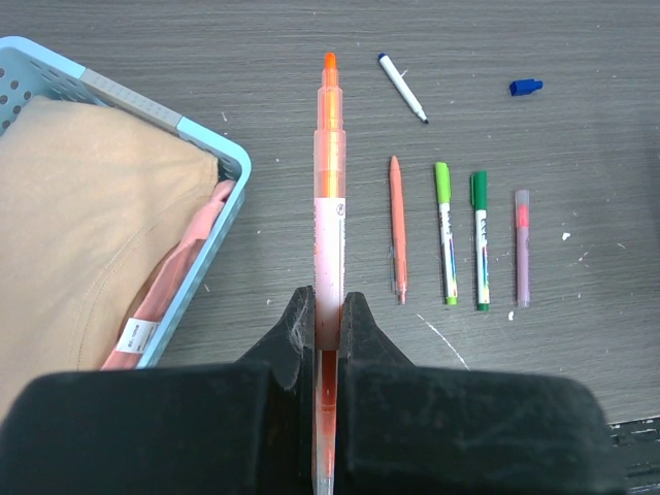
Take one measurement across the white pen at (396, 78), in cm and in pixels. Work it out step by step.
Actual span ~ 8.7 cm
Opposite edges: (380, 54), (426, 123)
Span in pixels = sqrt((426 - 380)**2 + (123 - 54)**2) = 83 px
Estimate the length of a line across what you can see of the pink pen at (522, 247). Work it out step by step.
Actual span ~ 11.9 cm
Opposite edges: (522, 190), (522, 306)
Span in pixels = 306 - 190 = 116 px
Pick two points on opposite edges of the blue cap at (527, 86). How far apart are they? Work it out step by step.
Actual span ~ 3.5 cm
Opposite edges: (509, 88), (542, 85)
Span in pixels = sqrt((542 - 509)**2 + (88 - 85)**2) = 33 px
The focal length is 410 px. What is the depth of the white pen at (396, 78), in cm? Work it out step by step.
Distance from the camera = focal length * actual span / span in pixels = 410 * 8.7 / 83 = 43.0 cm
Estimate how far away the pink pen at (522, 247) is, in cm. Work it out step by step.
Distance from the camera = focal length * actual span / span in pixels = 410 * 11.9 / 116 = 42.1 cm
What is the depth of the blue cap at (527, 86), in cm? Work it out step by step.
Distance from the camera = focal length * actual span / span in pixels = 410 * 3.5 / 33 = 43.5 cm
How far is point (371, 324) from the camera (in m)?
0.108
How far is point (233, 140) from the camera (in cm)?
38.9
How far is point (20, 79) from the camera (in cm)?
31.5
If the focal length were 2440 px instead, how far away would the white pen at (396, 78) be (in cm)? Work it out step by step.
Distance from the camera = focal length * actual span / span in pixels = 2440 * 8.7 / 83 = 255.8 cm
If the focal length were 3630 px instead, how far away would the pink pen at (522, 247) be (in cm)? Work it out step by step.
Distance from the camera = focal length * actual span / span in pixels = 3630 * 11.9 / 116 = 372.4 cm
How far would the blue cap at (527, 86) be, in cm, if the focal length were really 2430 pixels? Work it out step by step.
Distance from the camera = focal length * actual span / span in pixels = 2430 * 3.5 / 33 = 257.7 cm
